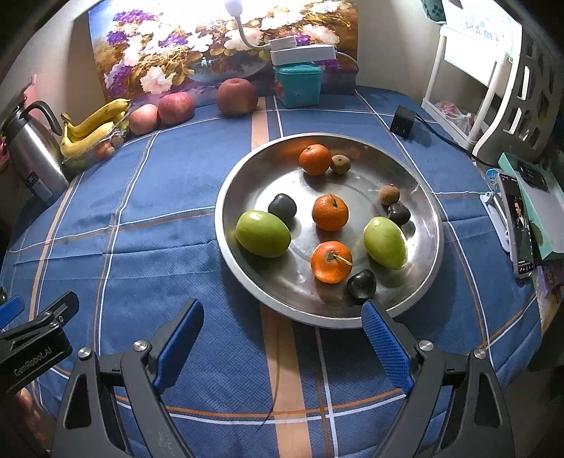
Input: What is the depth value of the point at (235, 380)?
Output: 0.150 m
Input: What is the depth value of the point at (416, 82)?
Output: 0.403 m
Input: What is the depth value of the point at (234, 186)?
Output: 0.219 m
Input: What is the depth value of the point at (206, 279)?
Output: 0.197 m
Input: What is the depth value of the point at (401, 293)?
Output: 0.166 m
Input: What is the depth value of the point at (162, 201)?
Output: 0.249 m
